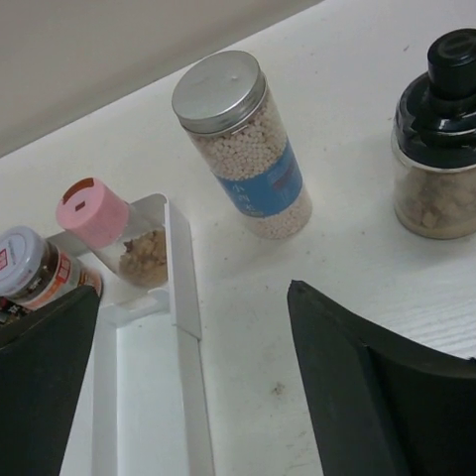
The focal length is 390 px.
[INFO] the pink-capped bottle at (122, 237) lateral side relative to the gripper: Left
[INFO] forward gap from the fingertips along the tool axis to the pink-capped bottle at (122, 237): 4.8 inches
